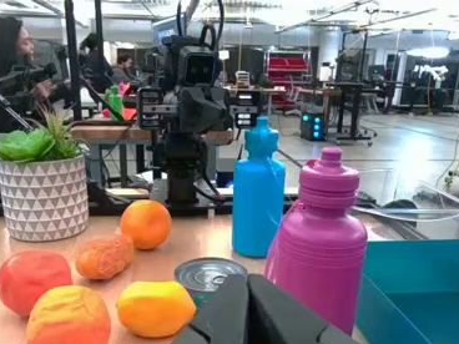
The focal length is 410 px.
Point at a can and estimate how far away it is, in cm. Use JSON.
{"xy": [201, 273], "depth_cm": 47.4}
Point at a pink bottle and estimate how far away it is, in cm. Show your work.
Location: (317, 253)
Edges: (280, 230), (366, 244)
Size in pixels = √((366 - 280)² + (244 - 230)²) = 87 px
True size ≈ 7.0 cm
Depth = focal length · true size / size in pixels = 410 · 7.0 / 87 = 33.0 cm
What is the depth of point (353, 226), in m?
0.326
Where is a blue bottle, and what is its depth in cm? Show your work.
Location: (258, 176)
Edges: (253, 256), (264, 116)
Size in pixels = √((264 - 253)² + (256 - 116)²) = 140 px
True size ≈ 19.8 cm
Depth = focal length · true size / size in pixels = 410 · 19.8 / 140 = 58.0 cm
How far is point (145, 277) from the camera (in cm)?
53.0
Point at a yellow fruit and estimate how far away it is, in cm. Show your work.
Location: (156, 309)
Edges: (156, 282), (156, 337)
Size in pixels = 337 - 282 = 55 px
True size ≈ 5.3 cm
Depth = focal length · true size / size in pixels = 410 · 5.3 / 55 = 39.5 cm
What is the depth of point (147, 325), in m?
0.391
